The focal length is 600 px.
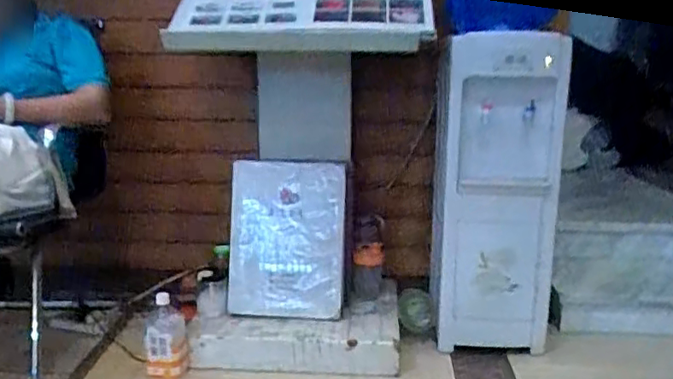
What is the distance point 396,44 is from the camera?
4.963 ft

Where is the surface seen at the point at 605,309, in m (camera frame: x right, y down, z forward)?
(0.840, 0.374, 1.872)

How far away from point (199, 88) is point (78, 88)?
1.321 ft

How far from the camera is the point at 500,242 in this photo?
1.637m

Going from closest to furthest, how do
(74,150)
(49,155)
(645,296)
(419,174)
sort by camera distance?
1. (49,155)
2. (74,150)
3. (645,296)
4. (419,174)

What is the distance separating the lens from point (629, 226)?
2.144m

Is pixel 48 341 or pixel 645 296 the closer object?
pixel 48 341

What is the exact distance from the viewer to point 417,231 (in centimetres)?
213.3

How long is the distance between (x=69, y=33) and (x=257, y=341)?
2.791 feet

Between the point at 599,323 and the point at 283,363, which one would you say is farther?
the point at 599,323

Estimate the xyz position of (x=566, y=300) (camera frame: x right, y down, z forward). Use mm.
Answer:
(717, 347, 1871)

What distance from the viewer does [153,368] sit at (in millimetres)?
1456

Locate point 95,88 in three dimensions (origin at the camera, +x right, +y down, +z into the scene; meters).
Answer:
(-0.537, -0.225, 1.338)

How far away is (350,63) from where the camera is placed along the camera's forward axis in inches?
65.47

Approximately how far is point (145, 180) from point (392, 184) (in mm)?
807

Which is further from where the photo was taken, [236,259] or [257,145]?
[257,145]

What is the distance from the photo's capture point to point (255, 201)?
1.697 m

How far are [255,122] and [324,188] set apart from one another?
0.340m

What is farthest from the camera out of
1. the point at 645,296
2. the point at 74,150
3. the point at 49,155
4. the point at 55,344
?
the point at 645,296

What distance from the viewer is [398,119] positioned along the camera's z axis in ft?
6.596

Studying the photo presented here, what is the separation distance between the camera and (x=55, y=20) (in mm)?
1197

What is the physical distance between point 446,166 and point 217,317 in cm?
78.3

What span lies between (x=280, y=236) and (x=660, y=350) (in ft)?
3.747
